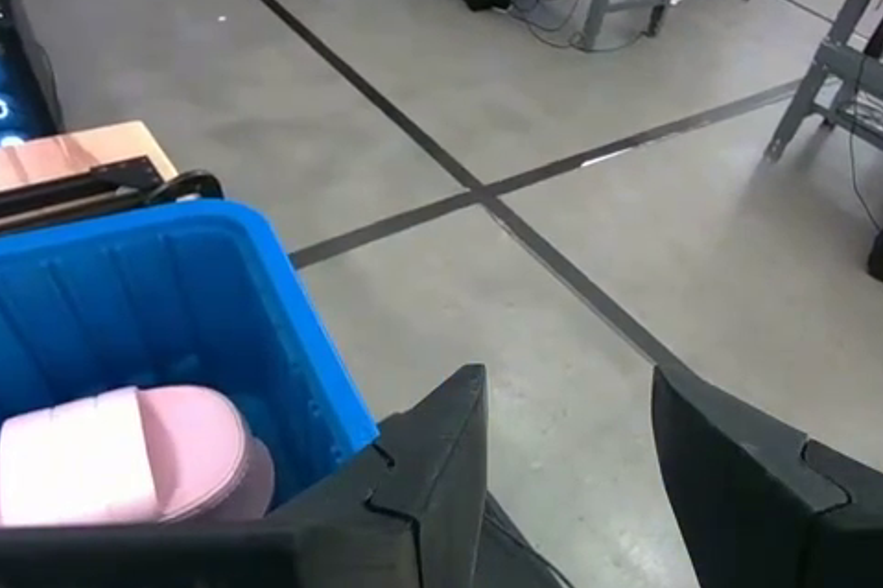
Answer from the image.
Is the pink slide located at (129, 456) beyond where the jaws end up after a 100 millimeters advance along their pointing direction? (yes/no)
yes
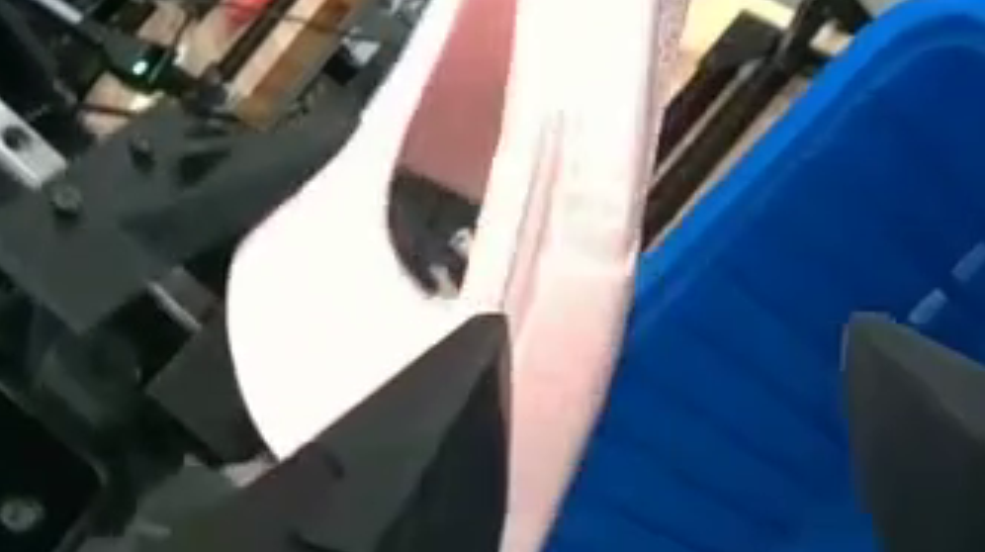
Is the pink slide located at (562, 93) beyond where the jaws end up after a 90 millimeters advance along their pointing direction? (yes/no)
no
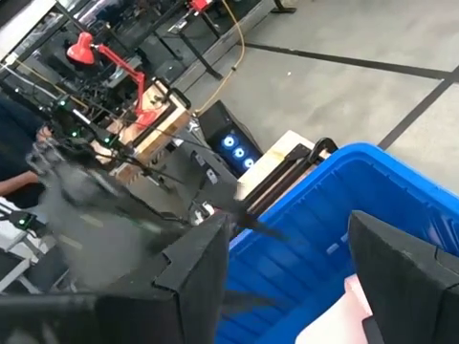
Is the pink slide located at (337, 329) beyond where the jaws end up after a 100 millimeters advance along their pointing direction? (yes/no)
yes
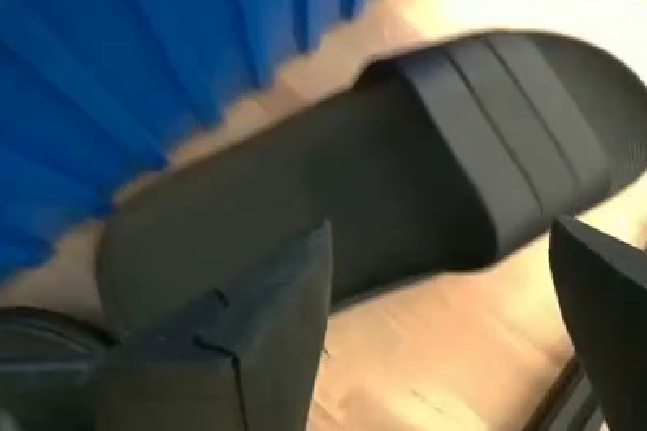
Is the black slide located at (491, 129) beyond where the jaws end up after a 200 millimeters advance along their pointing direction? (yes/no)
no
